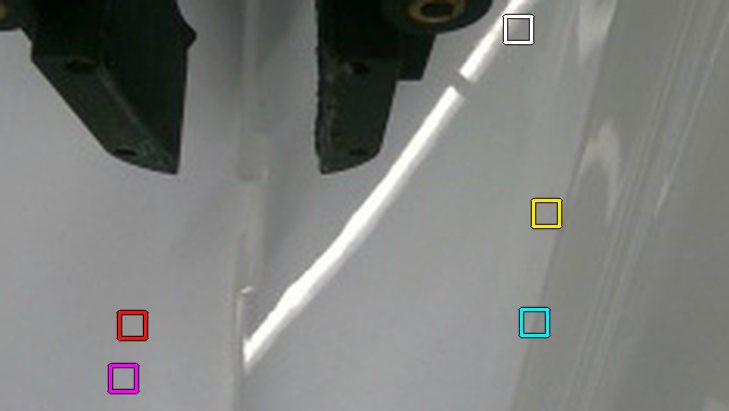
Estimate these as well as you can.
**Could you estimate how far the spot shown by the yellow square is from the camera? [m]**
About 0.129 metres

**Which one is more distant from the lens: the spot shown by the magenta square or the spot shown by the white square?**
The spot shown by the magenta square

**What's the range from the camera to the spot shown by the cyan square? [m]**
About 0.148 metres

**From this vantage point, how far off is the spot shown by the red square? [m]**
About 0.142 metres

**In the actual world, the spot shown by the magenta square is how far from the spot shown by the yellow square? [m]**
About 0.096 metres

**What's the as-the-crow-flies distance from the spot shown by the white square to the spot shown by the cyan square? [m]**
About 0.069 metres

